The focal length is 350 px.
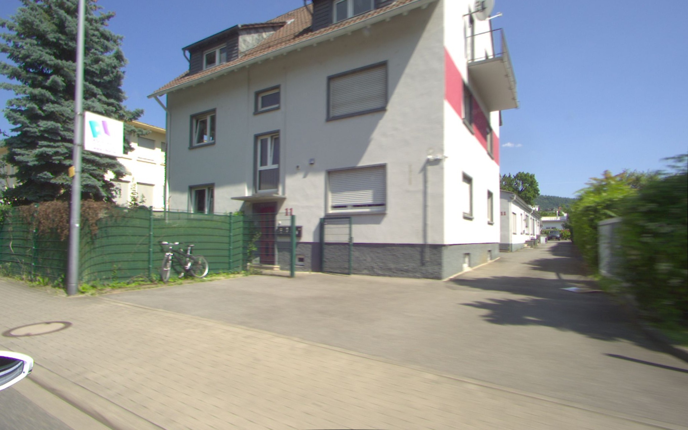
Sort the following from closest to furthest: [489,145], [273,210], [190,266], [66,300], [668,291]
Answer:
[668,291]
[66,300]
[190,266]
[273,210]
[489,145]

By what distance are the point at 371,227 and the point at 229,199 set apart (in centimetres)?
646

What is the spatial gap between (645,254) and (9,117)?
17758 millimetres

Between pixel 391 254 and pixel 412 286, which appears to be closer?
pixel 412 286

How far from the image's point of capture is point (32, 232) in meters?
8.99

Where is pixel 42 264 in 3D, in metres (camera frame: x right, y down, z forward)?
(-7.46, 1.03, 8.70)

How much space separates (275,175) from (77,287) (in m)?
7.19

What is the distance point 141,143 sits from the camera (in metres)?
21.6

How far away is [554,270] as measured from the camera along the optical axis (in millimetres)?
13136

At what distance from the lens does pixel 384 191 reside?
420 inches

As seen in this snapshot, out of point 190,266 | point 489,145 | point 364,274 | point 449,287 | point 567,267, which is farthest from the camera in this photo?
point 489,145

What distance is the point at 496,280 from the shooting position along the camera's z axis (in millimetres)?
9821

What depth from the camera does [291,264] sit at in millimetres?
12260

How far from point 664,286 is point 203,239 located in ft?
33.1

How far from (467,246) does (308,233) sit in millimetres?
5355

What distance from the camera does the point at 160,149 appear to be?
22529 millimetres

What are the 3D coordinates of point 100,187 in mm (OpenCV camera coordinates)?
(-9764, -1307, 14087)

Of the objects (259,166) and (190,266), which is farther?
(259,166)

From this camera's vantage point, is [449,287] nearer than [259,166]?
Yes

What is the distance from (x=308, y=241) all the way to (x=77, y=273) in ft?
20.9

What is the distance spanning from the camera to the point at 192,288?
26.9ft

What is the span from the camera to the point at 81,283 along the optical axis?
764 centimetres

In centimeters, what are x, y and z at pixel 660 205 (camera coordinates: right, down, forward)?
(447, -22, 496)
